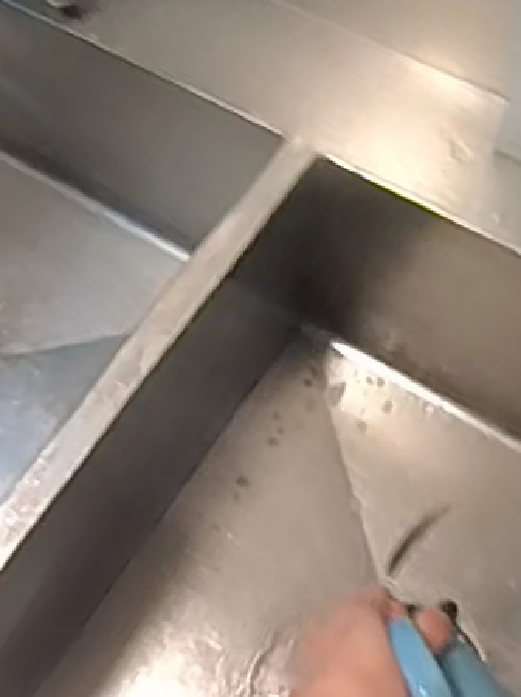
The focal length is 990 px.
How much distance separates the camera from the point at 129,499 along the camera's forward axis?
73.4cm

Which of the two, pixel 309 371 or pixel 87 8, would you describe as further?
pixel 309 371

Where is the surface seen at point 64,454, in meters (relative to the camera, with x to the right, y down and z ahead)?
(-0.112, 0.060, 0.560)

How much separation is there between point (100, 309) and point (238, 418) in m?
0.152

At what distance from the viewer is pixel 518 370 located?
2.586ft

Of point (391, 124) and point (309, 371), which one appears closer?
point (391, 124)

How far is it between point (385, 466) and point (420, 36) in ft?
1.208

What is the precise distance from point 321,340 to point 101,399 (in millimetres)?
298

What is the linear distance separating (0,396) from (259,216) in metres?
0.316

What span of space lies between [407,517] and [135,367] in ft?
1.024

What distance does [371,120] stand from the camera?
673 mm

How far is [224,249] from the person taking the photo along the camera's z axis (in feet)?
2.051

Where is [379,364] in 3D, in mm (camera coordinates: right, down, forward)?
(99, 13, 842)

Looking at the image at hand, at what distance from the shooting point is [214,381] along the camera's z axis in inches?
29.98

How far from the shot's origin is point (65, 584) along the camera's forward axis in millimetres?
708

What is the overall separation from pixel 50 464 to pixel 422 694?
0.236m

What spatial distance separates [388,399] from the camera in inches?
32.74

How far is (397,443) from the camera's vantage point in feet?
2.702

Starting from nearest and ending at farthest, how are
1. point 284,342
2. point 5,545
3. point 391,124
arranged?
point 5,545 < point 391,124 < point 284,342

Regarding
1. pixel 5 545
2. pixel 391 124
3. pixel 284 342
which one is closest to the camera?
pixel 5 545

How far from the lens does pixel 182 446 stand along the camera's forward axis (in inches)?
29.99

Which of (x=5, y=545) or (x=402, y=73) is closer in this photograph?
(x=5, y=545)

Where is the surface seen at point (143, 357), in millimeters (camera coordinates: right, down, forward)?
(-71, 6, 593)
